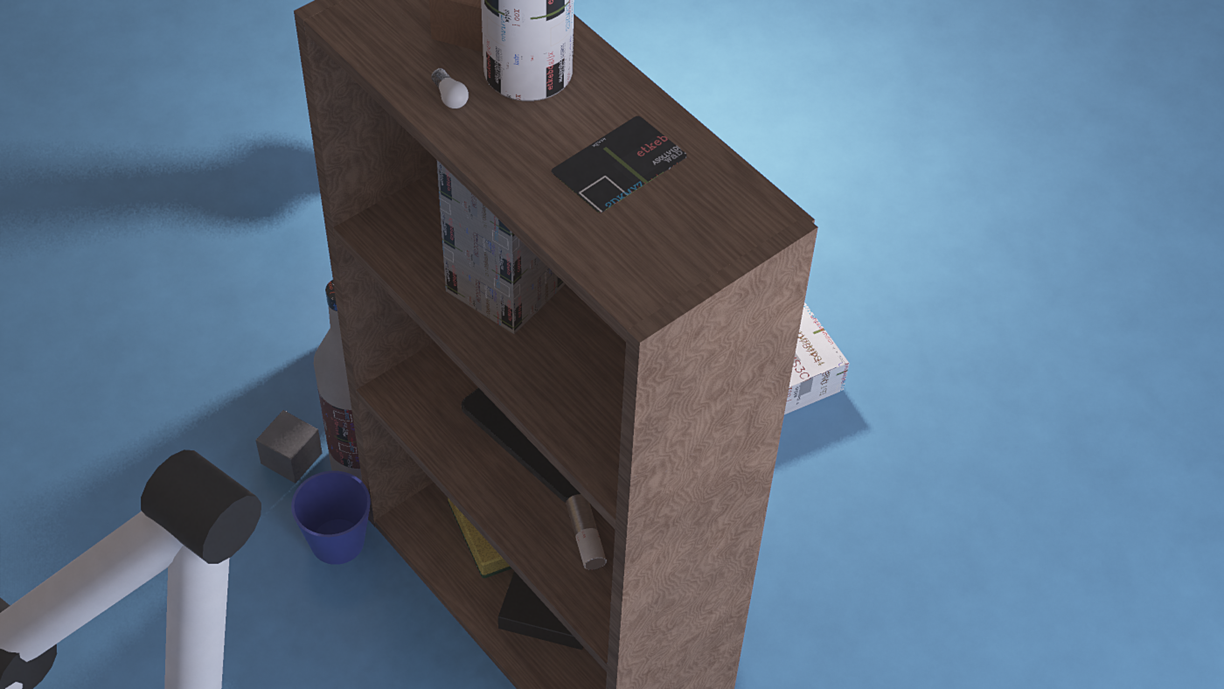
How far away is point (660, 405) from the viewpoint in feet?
4.21

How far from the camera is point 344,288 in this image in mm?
1640

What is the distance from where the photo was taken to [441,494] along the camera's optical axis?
1.97 meters

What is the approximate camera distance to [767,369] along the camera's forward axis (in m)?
1.37

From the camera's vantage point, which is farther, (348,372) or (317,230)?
(317,230)

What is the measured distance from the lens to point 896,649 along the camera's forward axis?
6.199ft

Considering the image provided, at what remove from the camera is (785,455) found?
2034 millimetres

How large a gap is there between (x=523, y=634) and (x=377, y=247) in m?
0.51

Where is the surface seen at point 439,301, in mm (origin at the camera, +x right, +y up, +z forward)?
(-145, 36, 1524)

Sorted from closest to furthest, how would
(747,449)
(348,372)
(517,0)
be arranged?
(517,0)
(747,449)
(348,372)

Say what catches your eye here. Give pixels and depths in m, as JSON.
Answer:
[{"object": "bulb", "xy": [450, 89], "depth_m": 1.313}, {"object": "block", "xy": [288, 446], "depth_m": 1.964}]

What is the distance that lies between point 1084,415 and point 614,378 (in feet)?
2.65

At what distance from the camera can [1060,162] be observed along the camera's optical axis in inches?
91.45

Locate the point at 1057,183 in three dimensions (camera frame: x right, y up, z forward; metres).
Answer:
(0.566, 0.205, 2.300)

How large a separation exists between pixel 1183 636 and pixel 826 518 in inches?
15.48

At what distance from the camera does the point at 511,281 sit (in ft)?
4.76

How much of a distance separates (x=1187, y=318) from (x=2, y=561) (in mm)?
1386

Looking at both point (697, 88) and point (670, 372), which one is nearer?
point (670, 372)
